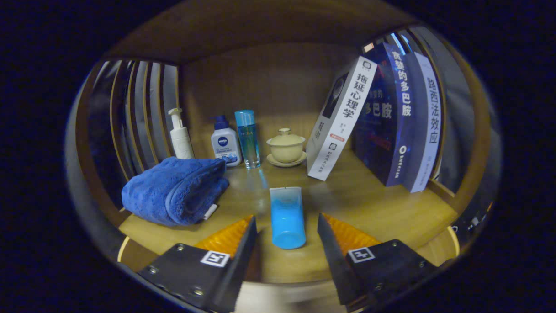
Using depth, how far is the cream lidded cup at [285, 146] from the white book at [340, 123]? approx 11.6 cm
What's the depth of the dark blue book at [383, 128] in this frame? 19.1 cm, roughly.
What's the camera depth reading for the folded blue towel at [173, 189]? I'd say 14.3 cm.
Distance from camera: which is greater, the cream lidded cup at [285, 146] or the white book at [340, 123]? The cream lidded cup is the farther one.
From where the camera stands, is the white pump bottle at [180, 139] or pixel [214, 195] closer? Going with pixel [214, 195].
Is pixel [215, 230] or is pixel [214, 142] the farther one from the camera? The farther one is pixel [214, 142].
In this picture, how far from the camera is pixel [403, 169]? I'd say 17.2 cm.
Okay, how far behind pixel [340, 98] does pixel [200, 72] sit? It's 11.3 cm farther away.
